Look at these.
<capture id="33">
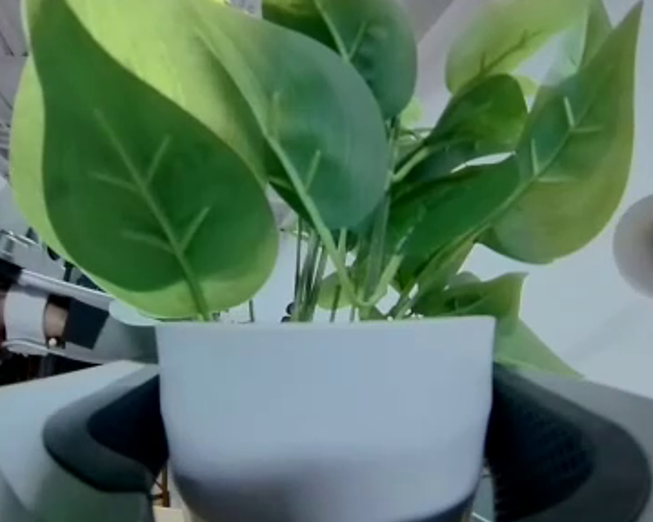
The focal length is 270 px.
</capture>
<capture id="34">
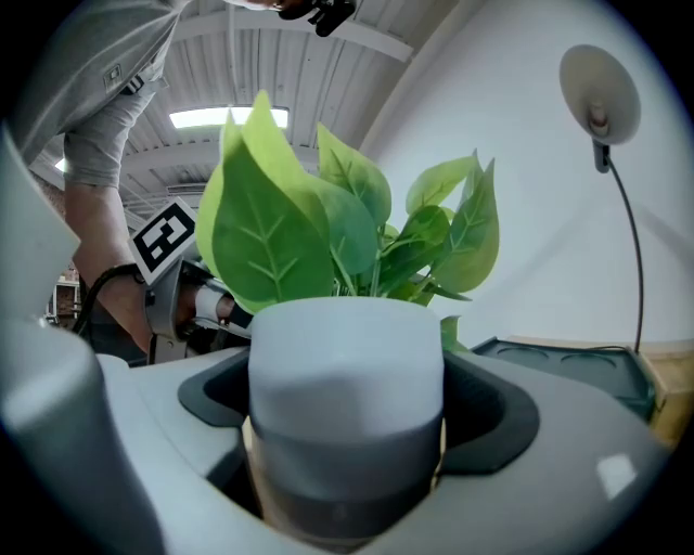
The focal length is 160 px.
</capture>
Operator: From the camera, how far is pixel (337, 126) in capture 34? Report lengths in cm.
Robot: 164.0 cm.
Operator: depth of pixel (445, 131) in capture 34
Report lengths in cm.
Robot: 68.2 cm.
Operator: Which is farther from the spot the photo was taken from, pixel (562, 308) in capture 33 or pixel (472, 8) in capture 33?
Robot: Pixel (472, 8) in capture 33.
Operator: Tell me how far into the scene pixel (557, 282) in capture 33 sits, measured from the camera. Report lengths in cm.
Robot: 64.2 cm.
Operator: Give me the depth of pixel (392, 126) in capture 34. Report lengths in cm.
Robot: 117.4 cm.
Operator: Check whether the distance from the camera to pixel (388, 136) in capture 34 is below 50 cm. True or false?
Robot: False.
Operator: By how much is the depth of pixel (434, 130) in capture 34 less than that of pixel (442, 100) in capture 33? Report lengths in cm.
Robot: 42.1 cm.
